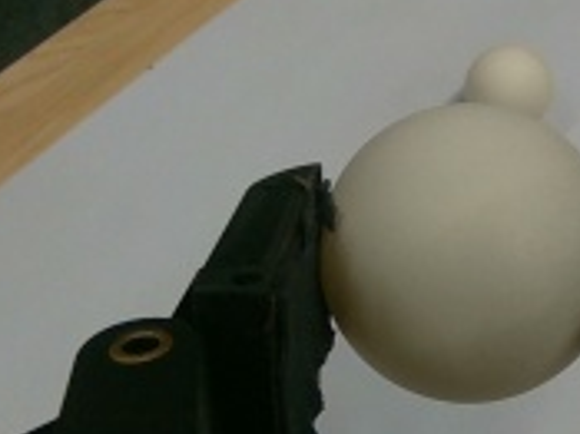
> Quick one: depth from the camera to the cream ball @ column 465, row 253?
Approximately 7.4 cm
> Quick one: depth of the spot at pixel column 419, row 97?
Approximately 35.2 cm
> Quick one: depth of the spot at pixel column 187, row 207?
Approximately 34.2 cm
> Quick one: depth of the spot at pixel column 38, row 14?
Approximately 151.6 cm
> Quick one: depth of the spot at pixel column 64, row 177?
Approximately 36.7 cm
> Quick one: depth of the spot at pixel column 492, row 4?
Approximately 38.0 cm
